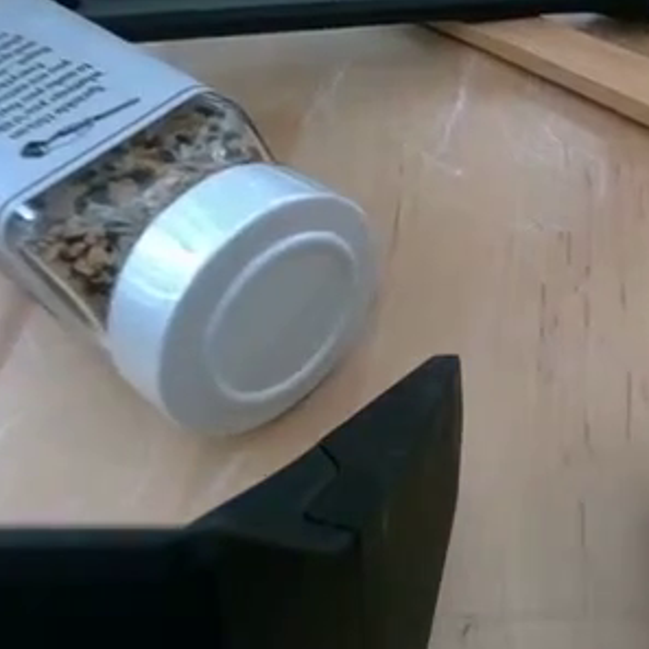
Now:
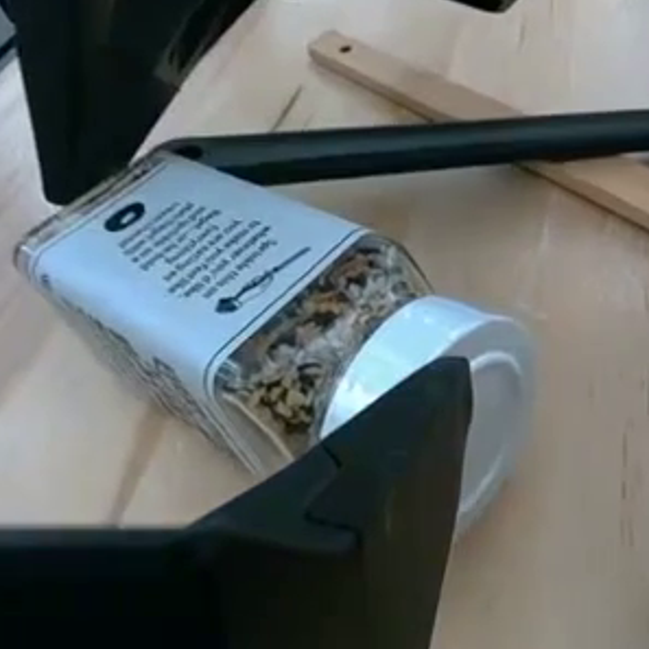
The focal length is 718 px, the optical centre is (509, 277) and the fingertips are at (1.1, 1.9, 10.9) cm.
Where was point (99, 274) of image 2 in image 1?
out of view
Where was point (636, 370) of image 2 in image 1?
[555, 222]
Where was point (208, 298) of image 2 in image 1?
[15, 139]
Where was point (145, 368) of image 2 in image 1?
out of view
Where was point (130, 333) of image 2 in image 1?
out of view
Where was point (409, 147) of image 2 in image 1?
out of view
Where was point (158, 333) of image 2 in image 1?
out of view
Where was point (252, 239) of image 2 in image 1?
[79, 82]
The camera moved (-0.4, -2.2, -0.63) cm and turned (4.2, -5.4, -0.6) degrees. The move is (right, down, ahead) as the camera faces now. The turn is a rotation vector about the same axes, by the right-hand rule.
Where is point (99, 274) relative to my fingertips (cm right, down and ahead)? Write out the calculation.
In image 1: out of view, so can't triangulate
Depth by eye ≈ 14.0 cm
Right of the camera = (x - centre x) * depth / focal length = (99 - 509) * 14.0 / 718 = -8.0 cm
Down from the camera = (y - centre y) * depth / focal length = (274 - 277) * 14.0 / 718 = -0.1 cm
From the fingertips = (right, down, depth) - fingertips = (-8.0, -0.1, 14.0) - (1.1, 1.9, 10.9) = (-9.1, -2.0, 3.1) cm
Between the fingers? no
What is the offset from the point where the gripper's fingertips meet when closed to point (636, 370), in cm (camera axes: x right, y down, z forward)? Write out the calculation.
In image 1: (555, 222)
Lens distortion: small
Corrected for the turn = (555, 222) rotated by (-4.2, 5.4, 0.6) degrees = (624, 275)
Shift in y = 275 - 370 = -95 px
Pixels from centre = 275 - 277 = -2 px
Depth = (focal length * move down - pixels from centre * move ahead) / shift = (718 * (-2.2) - (-2) * (-0.63)) / (-95) = (-1579.6 - 1.26) / (-95) = -1580.86 / (-95) = 16.6 cm
Right of the camera = (x - centre x) * depth / focal length = (636 - 509) * 16.6 / 718 = 2.9 cm
Down from the camera = (y - centre y) * depth / focal length = (370 - 277) * 16.6 / 718 = 2.2 cm
From the fingertips = (right, down, depth) - fingertips = (2.9, 2.2, 16.6) - (1.1, 1.9, 10.9) = (1.8, 0.3, 5.7) cm
Between the fingers? no
